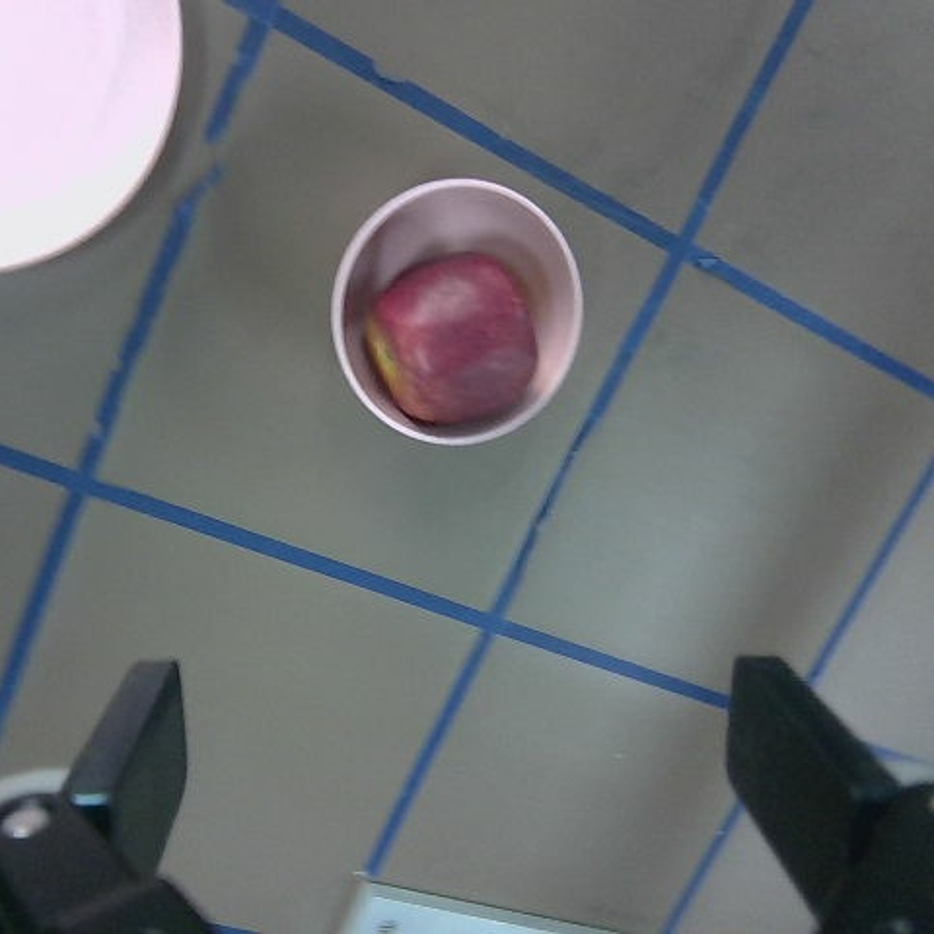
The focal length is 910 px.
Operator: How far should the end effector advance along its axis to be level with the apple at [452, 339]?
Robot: 0.269m ahead.
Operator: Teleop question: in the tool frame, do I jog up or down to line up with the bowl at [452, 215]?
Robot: It's up in the gripper's frame.
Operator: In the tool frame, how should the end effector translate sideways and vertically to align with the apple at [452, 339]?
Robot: Move the gripper 0.012m right and 0.041m up.
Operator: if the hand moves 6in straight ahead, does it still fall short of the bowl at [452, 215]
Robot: Yes
